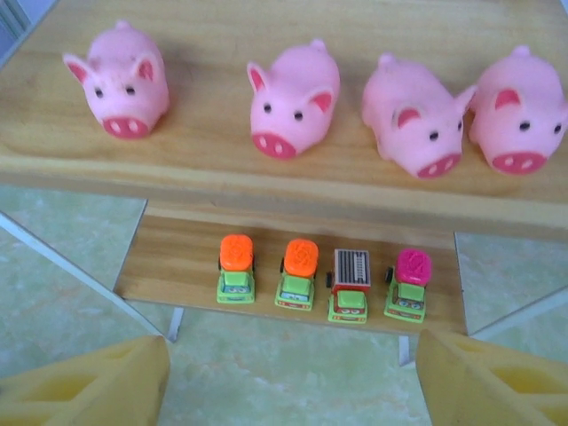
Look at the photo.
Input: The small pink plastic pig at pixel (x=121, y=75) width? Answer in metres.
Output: 0.033 metres.
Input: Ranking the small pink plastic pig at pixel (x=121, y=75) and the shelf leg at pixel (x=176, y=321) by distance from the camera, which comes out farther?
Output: The shelf leg.
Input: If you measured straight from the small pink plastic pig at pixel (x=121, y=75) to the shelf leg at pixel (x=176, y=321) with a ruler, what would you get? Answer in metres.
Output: 0.365 metres.
